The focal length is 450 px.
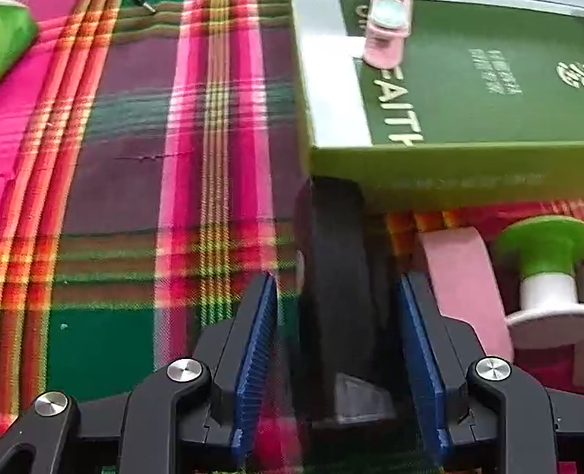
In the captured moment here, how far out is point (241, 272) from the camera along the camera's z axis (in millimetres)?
140

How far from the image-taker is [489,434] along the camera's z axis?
0.069 metres

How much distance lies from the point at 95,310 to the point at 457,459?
11.1 cm

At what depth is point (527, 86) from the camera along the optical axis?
0.179m

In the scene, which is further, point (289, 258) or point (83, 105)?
point (83, 105)

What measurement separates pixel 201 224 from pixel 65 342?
6.0 centimetres

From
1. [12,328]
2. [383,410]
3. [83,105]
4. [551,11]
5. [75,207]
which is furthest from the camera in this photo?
[551,11]

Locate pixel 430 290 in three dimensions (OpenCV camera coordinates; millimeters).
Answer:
(33, 14, 106)

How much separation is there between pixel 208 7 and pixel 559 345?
0.214 m

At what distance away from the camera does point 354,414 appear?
100mm

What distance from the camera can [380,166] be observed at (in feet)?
0.406

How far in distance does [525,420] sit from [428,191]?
0.085m

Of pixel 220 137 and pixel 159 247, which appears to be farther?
pixel 220 137

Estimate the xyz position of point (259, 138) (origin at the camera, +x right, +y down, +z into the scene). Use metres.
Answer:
(-0.012, -0.036, 0.165)

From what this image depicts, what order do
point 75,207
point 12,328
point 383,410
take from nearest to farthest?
1. point 383,410
2. point 12,328
3. point 75,207

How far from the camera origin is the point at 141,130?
6.52 inches

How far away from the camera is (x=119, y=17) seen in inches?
7.98

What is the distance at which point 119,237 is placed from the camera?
14.5 centimetres

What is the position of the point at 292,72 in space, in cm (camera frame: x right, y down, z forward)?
(0.0, -7.0, 18.3)

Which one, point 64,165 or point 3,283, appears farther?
point 64,165

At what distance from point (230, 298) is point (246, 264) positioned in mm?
12

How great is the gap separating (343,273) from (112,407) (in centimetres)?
6.2

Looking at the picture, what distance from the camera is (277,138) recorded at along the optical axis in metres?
0.165
